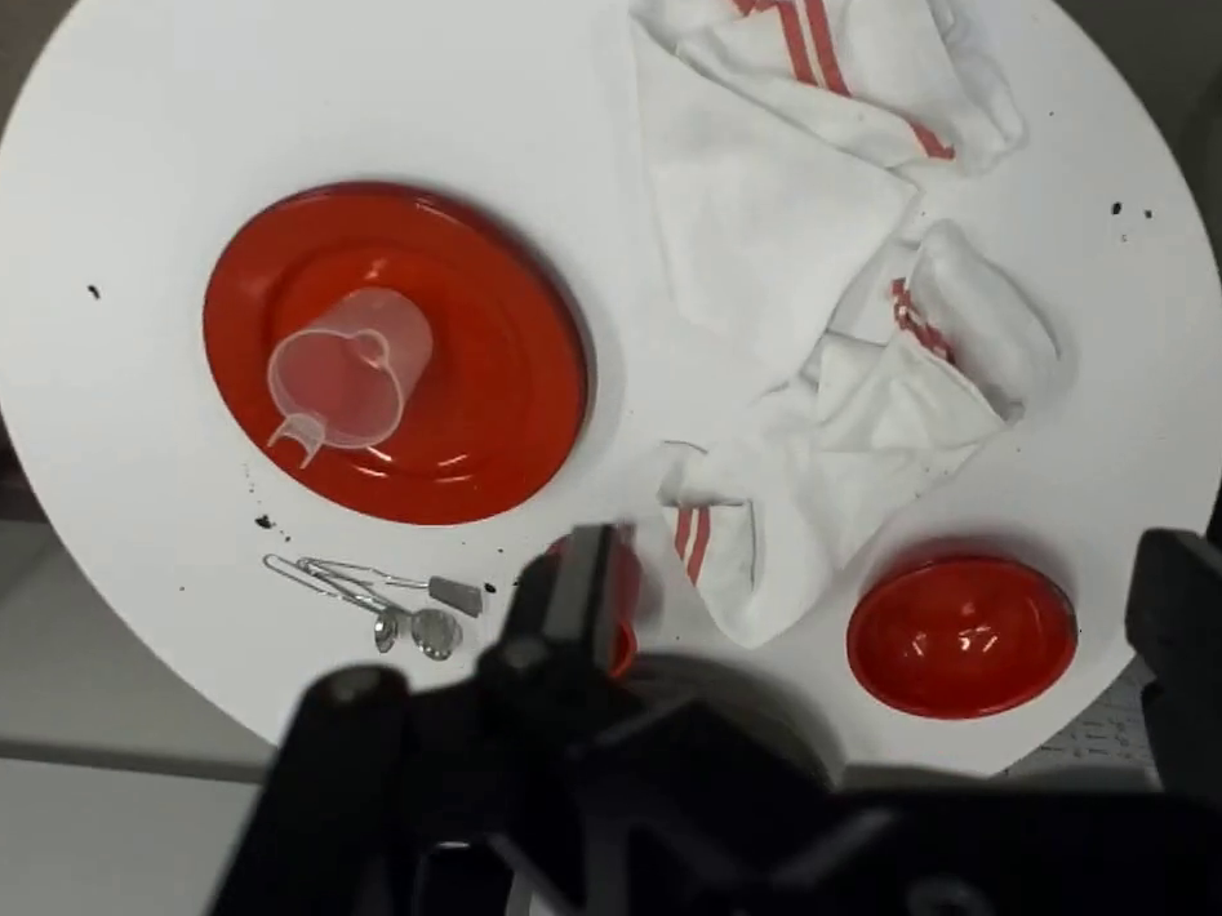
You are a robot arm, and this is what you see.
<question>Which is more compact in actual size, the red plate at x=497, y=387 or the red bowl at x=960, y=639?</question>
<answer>The red bowl</answer>
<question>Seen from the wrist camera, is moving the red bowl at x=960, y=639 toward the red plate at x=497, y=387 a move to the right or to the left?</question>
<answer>Left</answer>
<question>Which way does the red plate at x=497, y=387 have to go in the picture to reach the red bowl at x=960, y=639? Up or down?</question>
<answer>Down</answer>
